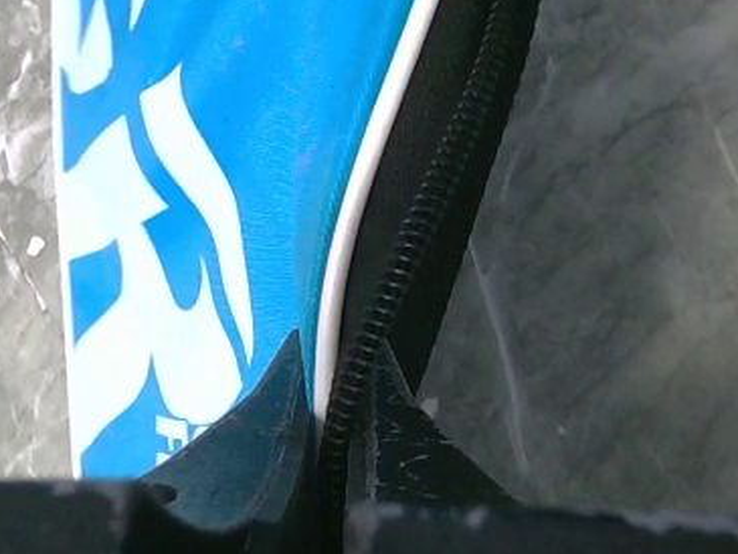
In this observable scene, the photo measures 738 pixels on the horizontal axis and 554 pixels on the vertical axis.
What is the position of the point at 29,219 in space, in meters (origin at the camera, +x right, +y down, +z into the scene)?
(-0.115, -0.020, 0.267)

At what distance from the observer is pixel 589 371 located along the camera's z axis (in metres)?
0.22

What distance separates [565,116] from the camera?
22.9 centimetres

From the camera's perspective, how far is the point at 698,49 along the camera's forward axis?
22.1 cm

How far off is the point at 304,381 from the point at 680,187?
148mm

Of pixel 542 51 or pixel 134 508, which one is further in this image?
pixel 542 51

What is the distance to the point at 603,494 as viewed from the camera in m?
0.22

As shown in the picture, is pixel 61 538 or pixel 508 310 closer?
pixel 61 538

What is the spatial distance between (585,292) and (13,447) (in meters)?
0.19

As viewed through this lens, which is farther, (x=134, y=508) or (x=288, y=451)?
(x=288, y=451)

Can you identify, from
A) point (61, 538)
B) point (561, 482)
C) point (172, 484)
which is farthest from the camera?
point (561, 482)

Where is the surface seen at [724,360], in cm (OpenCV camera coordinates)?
(9.6, 2.3, 21.3)

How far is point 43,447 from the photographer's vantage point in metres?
0.26

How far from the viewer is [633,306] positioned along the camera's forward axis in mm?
219

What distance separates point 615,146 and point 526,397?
76 millimetres

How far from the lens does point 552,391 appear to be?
0.22 metres

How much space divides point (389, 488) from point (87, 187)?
0.671 feet

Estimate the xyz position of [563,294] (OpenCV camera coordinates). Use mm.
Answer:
(55, 5, 224)

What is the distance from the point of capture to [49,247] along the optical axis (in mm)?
265

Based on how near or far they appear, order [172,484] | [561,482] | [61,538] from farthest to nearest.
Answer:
1. [561,482]
2. [172,484]
3. [61,538]

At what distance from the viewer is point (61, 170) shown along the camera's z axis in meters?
0.26

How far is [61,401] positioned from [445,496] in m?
0.21

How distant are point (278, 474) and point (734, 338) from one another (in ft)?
0.55
